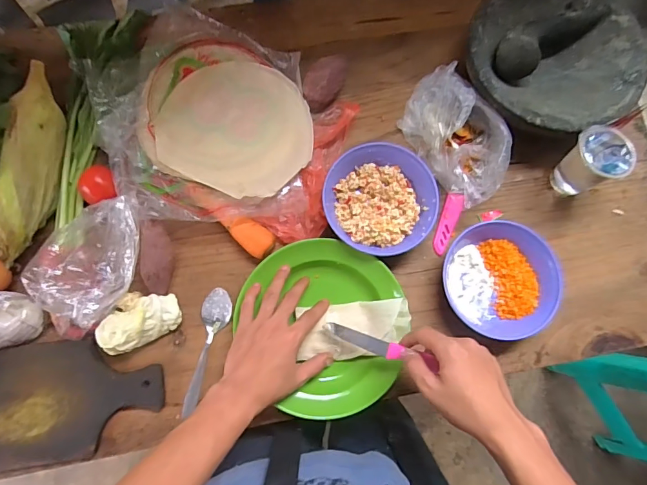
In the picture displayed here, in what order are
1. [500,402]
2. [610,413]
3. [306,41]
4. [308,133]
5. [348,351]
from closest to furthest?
[500,402]
[348,351]
[308,133]
[306,41]
[610,413]

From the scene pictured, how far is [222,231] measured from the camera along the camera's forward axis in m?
0.587

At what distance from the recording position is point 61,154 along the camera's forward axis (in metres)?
0.576

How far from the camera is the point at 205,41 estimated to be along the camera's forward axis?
2.123ft

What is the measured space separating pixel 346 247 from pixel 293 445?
0.781ft

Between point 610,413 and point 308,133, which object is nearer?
point 308,133

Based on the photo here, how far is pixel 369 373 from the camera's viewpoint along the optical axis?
0.533 metres

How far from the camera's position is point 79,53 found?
64.2cm

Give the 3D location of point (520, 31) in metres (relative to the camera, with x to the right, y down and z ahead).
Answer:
(0.272, -0.292, 0.593)

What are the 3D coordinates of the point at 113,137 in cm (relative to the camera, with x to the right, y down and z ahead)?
(-28.3, -14.1, 57.8)

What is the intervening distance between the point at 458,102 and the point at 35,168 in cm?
56.0

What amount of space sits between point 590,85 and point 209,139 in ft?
1.838

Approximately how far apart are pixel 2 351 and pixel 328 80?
0.550m

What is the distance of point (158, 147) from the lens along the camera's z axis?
598mm

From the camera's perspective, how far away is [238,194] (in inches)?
22.17

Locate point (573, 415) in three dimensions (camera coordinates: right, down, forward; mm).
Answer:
(882, 612, 1518)

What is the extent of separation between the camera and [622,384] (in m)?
1.186

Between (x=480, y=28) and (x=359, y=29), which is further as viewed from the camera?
(x=359, y=29)

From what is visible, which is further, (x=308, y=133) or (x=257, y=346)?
(x=308, y=133)

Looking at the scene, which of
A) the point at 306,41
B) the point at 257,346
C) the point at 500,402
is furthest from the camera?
the point at 306,41

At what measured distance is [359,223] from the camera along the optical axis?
0.576m

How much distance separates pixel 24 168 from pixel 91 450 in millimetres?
356

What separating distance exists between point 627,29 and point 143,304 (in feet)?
2.571
